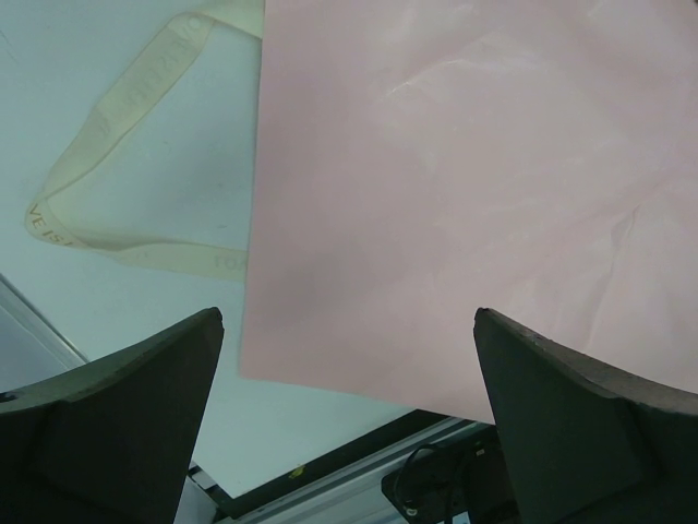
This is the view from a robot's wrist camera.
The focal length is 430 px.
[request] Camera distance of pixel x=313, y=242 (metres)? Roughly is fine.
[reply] 0.31
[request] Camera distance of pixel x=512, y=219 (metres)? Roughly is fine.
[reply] 0.29
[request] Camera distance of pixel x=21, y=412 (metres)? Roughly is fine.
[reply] 0.06
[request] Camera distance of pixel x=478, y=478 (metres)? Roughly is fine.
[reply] 0.35
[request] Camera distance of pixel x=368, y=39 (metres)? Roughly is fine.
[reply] 0.26
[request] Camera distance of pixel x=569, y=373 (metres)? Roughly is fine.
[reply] 0.09
